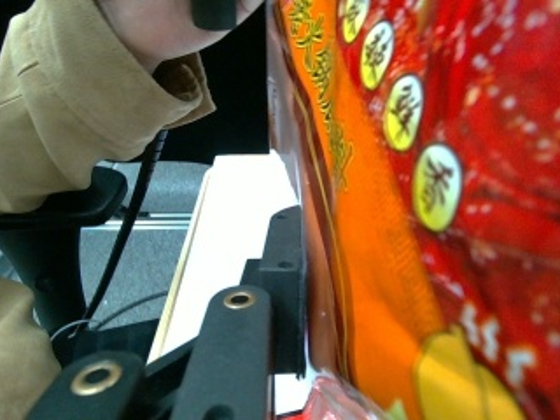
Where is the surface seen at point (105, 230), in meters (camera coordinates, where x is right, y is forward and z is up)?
(-0.601, 1.372, -0.070)

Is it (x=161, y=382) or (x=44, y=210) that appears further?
(x=44, y=210)

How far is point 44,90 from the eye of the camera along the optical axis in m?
0.250

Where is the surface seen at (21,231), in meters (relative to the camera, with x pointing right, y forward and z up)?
(-0.267, 0.417, -0.023)

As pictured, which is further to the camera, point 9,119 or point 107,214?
point 107,214

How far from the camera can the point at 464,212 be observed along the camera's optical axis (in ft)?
0.166

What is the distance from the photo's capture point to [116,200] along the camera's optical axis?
41.1cm

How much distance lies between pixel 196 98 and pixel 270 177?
0.629 ft

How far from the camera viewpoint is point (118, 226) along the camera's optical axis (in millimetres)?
1393

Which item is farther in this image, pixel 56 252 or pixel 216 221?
pixel 56 252

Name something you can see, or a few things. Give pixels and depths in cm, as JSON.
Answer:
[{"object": "packet", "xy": [510, 217], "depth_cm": 4.5}]

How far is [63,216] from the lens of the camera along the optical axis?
0.390 m

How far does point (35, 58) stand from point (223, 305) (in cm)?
24.2

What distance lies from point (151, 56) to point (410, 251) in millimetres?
225

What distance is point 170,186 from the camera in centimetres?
157.6

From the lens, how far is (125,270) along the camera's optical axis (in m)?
1.235

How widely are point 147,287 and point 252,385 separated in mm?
1204

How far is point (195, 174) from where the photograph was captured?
1.637 meters
